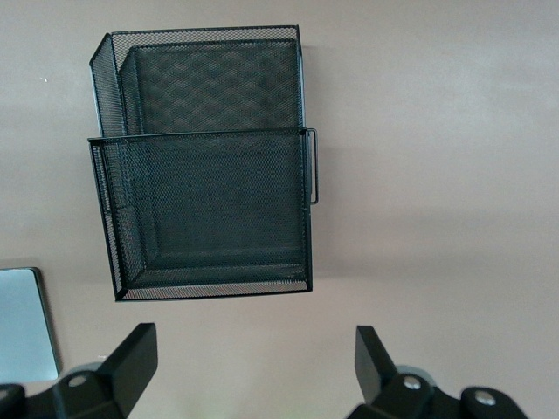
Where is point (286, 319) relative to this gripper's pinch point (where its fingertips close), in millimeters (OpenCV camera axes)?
(18, 130, 429)

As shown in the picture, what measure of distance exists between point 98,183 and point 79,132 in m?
0.181

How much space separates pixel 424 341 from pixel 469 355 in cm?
9.1

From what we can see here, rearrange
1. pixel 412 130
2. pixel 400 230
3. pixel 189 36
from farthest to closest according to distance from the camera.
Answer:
1. pixel 400 230
2. pixel 412 130
3. pixel 189 36

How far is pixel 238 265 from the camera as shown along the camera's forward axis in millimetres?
503

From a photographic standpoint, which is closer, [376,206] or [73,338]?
[376,206]

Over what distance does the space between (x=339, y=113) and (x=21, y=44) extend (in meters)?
0.480

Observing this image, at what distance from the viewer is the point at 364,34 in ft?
1.632

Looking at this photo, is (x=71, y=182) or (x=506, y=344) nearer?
(x=71, y=182)

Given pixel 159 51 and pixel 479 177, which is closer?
pixel 159 51

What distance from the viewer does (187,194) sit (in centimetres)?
53.8

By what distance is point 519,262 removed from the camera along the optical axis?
0.578 meters

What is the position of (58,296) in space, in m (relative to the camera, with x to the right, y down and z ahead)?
(-0.385, 0.147, 0.576)

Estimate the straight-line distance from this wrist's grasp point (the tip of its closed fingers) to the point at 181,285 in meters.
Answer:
0.300

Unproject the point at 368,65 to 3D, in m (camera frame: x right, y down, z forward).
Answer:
(0.130, -0.220, 0.507)

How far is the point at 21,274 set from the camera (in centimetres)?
55.9

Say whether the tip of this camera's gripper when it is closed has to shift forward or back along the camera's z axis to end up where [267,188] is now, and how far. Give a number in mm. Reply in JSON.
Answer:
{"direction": "forward", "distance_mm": 374}

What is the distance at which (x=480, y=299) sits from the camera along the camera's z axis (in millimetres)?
592

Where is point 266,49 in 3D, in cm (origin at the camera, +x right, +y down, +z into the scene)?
(-2.2, -24.0, 49.9)

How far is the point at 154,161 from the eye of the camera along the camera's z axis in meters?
0.526

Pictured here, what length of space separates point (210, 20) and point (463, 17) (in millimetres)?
372

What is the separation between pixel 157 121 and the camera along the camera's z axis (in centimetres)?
51.8

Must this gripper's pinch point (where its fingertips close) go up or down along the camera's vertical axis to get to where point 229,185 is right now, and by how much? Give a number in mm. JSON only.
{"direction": "up", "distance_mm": 100}

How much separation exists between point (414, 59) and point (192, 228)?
0.432 metres

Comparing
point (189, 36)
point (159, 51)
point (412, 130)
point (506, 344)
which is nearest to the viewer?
point (189, 36)

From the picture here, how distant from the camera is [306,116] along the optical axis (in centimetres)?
52.2

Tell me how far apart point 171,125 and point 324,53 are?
0.256m
